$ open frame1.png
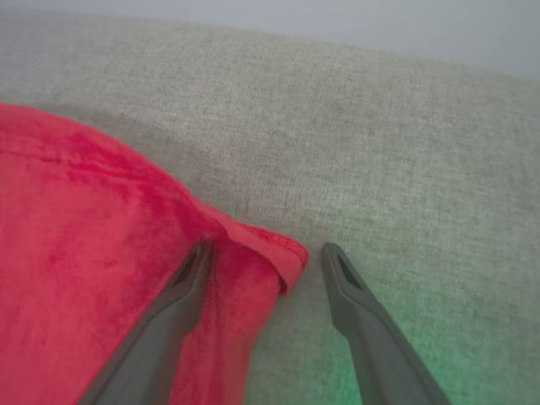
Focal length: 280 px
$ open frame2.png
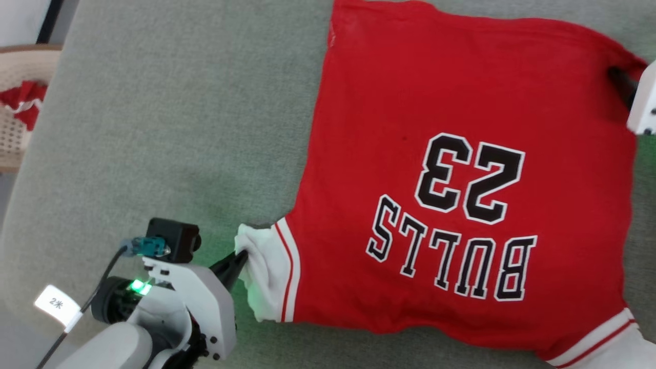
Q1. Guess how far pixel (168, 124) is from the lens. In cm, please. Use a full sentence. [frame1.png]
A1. Pixel (168, 124) sits 14cm from the camera.

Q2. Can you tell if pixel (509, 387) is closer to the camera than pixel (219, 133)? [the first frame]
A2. Yes.

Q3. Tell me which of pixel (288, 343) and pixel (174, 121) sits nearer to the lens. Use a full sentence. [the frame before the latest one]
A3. Between pixel (288, 343) and pixel (174, 121), the lens is nearest to pixel (288, 343).

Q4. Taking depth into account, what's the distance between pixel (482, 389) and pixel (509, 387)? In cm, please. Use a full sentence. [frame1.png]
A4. Between pixel (482, 389) and pixel (509, 387), the distance is 1cm.

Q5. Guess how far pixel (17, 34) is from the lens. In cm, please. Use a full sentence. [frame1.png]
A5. The estimated depth of pixel (17, 34) from the camera is 17cm.

